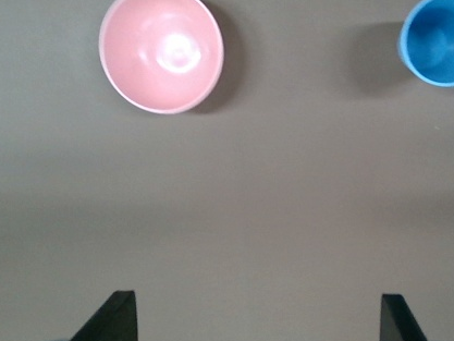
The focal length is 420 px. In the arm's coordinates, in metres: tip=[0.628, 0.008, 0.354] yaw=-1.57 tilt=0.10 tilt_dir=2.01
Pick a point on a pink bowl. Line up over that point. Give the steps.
Pink bowl: at (160, 38)
Spot straight below the gripper: (305, 152)
Gap right in the picture ≈ -0.167 m
Gap up in the picture ≈ 0.137 m
Picture right, in the arm's axes = (cos(yaw), sin(yaw)) = (cos(-1.57), sin(-1.57)) = (0.001, -1.000)
Picture up, in the arm's axes = (-sin(yaw), cos(yaw)) = (1.000, 0.001)
Move = gap right × picture right + gap up × picture up = -0.167 × (0.001, -1.000) + 0.137 × (1.000, 0.001) = (0.137, 0.167) m
New position = tip + move = (0.628, 0.008) + (0.137, 0.167) = (0.765, 0.175) m
Length of the move = √(0.137² + 0.167²) = 0.216 m
Lined up already (within 0.02 m)? 0.216 ≥ 0.02, so no
